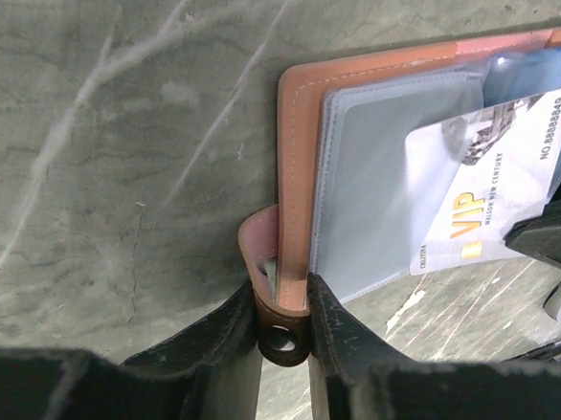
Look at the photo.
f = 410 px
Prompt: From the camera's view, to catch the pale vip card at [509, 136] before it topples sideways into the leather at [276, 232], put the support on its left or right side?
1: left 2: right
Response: 1

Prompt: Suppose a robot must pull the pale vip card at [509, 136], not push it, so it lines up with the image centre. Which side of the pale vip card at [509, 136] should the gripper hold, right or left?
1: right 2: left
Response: 2

